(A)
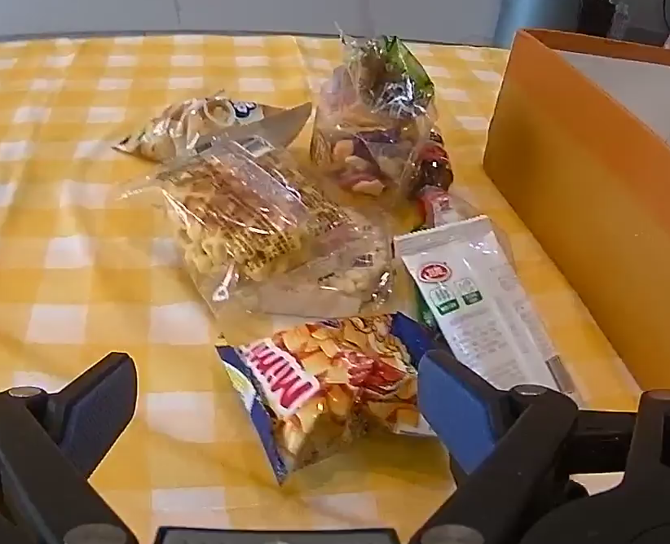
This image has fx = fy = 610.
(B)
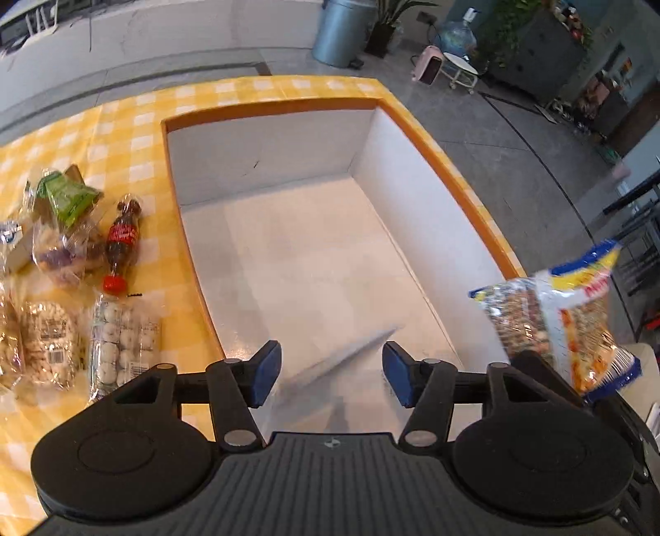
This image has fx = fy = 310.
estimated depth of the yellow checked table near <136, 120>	304 millimetres
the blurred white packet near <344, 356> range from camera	248 millimetres
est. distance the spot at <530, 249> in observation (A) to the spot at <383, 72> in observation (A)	148 millimetres
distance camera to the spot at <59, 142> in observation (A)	403 millimetres
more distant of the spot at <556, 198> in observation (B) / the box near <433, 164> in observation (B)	the spot at <556, 198> in observation (B)
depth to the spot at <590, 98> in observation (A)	321 millimetres
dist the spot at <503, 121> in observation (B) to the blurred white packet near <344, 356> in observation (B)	2053 millimetres
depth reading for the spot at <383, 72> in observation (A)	346 millimetres
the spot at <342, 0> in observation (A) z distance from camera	1645 millimetres
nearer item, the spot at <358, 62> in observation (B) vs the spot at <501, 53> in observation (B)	the spot at <358, 62> in observation (B)
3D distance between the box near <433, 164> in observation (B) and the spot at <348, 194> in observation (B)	110 millimetres
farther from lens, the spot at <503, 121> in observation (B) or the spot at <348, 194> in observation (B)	the spot at <503, 121> in observation (B)
